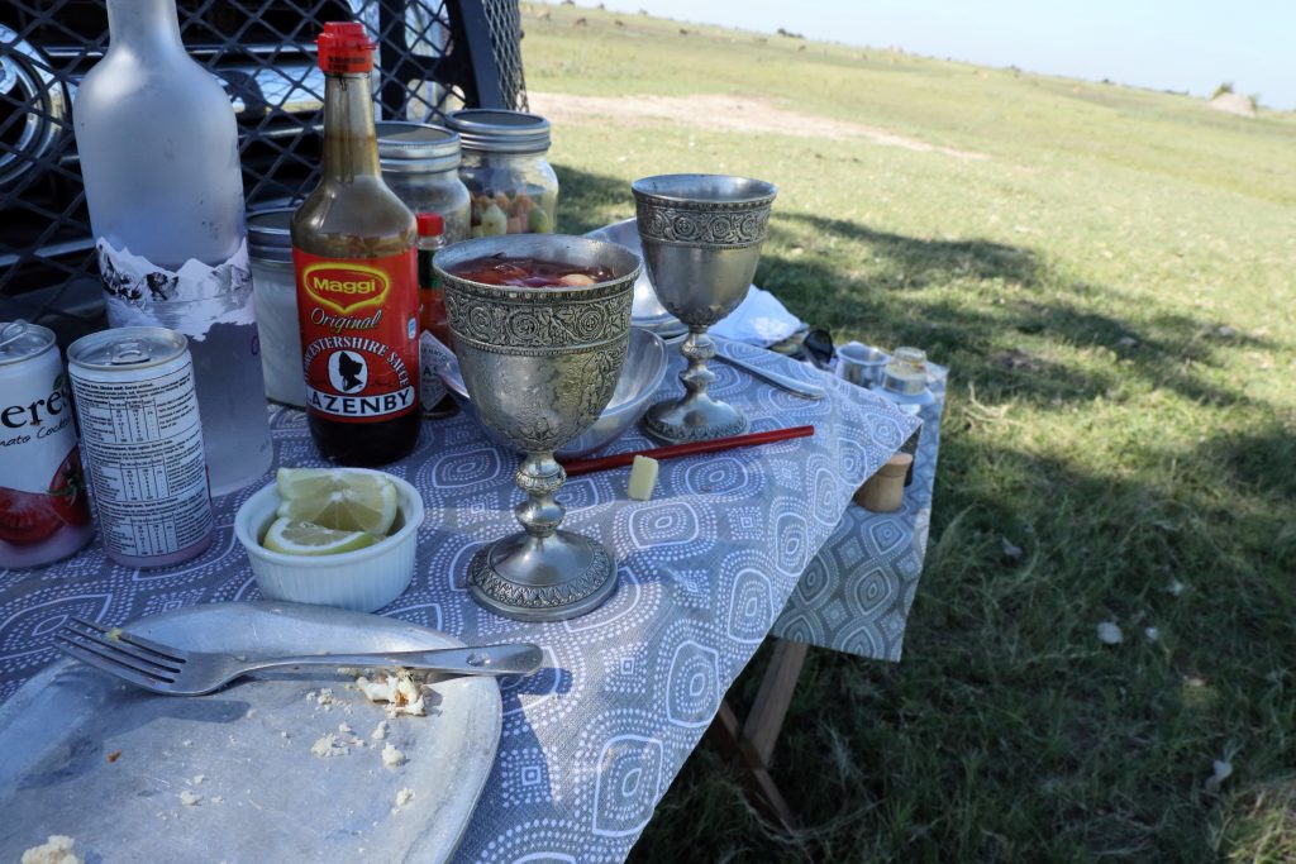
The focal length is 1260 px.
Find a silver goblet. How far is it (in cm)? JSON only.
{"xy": [541, 409], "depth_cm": 52.0}
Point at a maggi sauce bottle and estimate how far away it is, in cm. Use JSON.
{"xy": [358, 278], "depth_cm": 57.8}
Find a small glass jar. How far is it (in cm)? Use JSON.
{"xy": [276, 304], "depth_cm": 66.5}
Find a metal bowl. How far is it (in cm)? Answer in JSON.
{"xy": [616, 410], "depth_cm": 67.1}
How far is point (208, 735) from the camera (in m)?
0.47
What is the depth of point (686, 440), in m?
0.72
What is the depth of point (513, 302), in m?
0.49
